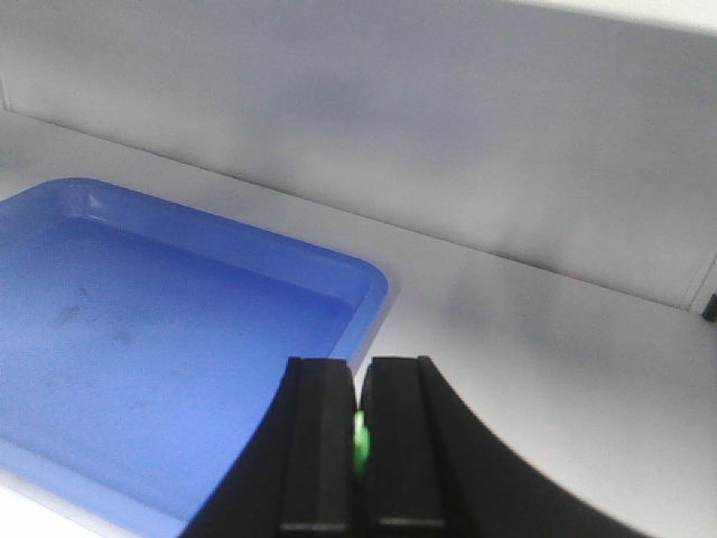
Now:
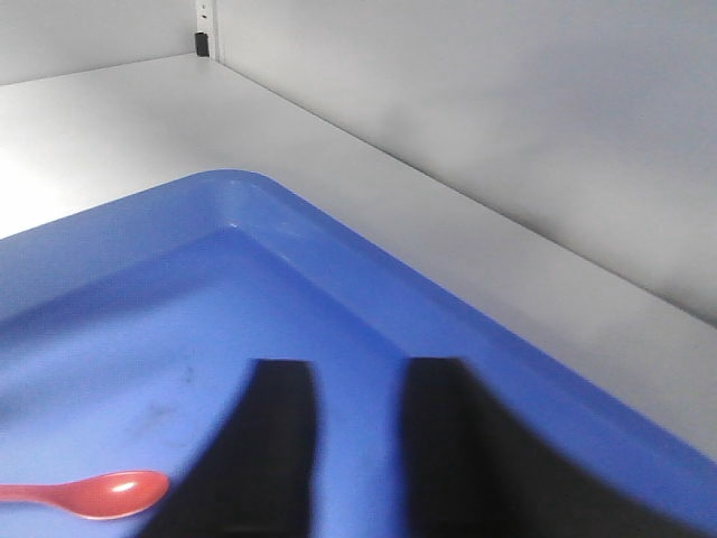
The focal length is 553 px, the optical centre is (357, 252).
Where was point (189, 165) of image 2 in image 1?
[20, 186]
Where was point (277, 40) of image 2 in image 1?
[61, 88]
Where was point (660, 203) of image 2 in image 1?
[336, 157]
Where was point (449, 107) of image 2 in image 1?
[207, 120]
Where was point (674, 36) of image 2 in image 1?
[317, 66]
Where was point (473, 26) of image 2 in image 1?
[209, 67]
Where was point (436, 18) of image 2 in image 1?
[184, 64]
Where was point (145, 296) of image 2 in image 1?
[31, 262]
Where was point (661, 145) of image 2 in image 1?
[327, 124]
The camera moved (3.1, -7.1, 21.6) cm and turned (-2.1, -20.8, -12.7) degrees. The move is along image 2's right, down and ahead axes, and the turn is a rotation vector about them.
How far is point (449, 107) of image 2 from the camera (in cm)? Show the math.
In image 1: (207, 120)
Lens distortion: small
With the camera's turn undone = (207, 120) rotated by (2.1, 20.8, 12.7) degrees = (444, 94)
Parallax in y = 94 - 107 = -13 px
Pixels from centre = 94 - 252 = -158 px
Depth = (focal length * move down - pixels from centre * move ahead) / parallax = (553 * (-7.1) - (-158) * 21.6) / (-13) = (-3926.3 - (-3412.8)) / (-13) = -513.5 / (-13) = 39.5 cm
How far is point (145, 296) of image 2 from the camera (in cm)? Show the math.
In image 1: (31, 262)
Lens distortion: small
With the camera's turn undone = (31, 262) rotated by (2.1, 20.8, 12.7) degrees = (268, 199)
Parallax in x = 268 - 145 = 123 px
Pixels from centre = 268 - 357 = -89 px
Depth = (focal length * move right - pixels from centre * move ahead) / parallax = (553 * 3.1 - (-89) * 21.6) / 123 = (1714.3 - (-1922.4)) / 123 = 3636.7 / 123 = 29.6 cm
